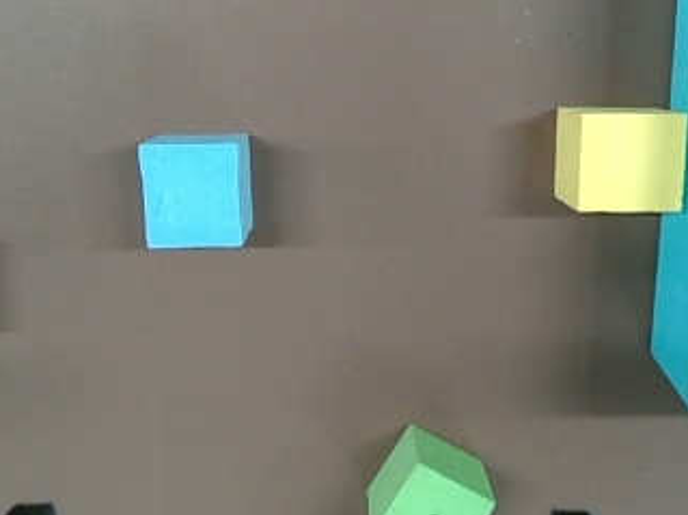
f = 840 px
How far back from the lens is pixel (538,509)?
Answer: 60.9cm
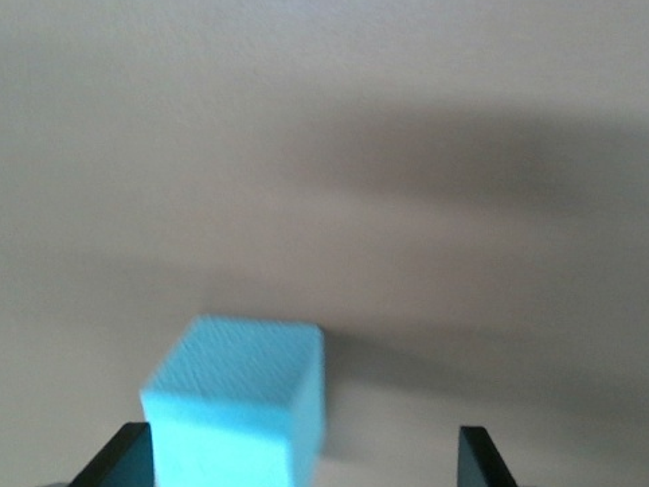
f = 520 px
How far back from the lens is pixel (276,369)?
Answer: 21.4cm
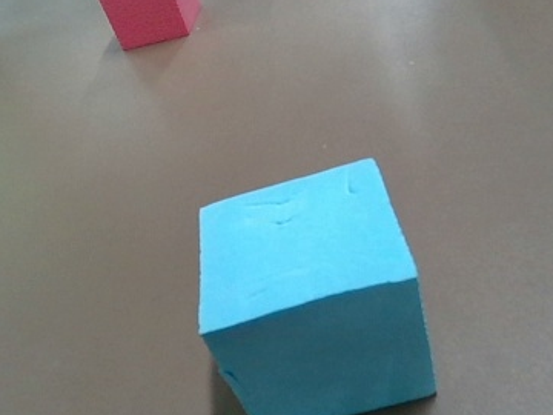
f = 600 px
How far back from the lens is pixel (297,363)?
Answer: 17.8cm
